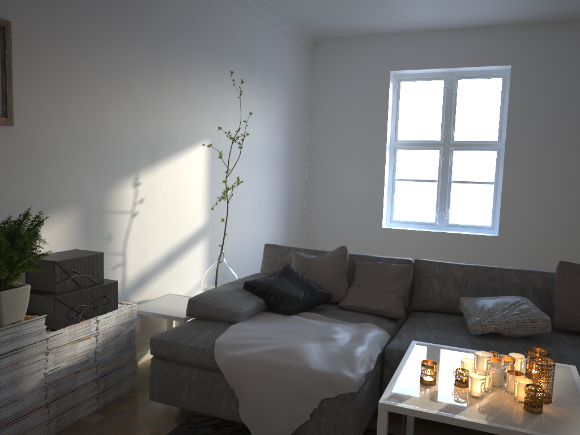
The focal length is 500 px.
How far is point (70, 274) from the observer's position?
2470 millimetres

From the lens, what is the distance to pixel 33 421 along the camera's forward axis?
225cm

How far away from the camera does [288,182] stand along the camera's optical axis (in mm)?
5441

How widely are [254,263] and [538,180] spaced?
292cm

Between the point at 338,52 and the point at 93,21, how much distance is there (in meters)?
3.41

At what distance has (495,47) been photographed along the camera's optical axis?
16.5ft

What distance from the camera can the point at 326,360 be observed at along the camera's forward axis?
2288 mm

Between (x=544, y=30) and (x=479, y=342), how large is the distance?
3.69 metres

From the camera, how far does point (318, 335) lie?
8.41 feet

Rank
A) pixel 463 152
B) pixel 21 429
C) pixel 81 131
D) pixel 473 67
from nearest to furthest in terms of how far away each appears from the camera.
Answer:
1. pixel 21 429
2. pixel 81 131
3. pixel 473 67
4. pixel 463 152

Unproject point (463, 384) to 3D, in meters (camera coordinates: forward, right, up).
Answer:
(1.85, 0.64, -0.59)

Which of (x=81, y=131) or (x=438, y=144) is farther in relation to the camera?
(x=438, y=144)

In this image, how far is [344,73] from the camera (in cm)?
564

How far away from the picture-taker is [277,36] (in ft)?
16.1

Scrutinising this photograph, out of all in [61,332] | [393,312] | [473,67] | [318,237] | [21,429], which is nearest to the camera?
[21,429]

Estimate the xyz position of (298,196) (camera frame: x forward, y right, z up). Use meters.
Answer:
(5.75, 0.10, 0.33)

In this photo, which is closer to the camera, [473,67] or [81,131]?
[81,131]

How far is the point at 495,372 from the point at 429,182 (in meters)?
3.98

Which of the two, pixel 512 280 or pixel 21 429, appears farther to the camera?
pixel 512 280

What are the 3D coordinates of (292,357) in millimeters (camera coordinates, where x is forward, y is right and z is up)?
(2277, 12, -600)

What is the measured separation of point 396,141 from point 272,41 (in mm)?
1823

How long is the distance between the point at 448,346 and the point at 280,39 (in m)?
3.69

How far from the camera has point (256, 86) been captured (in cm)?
459
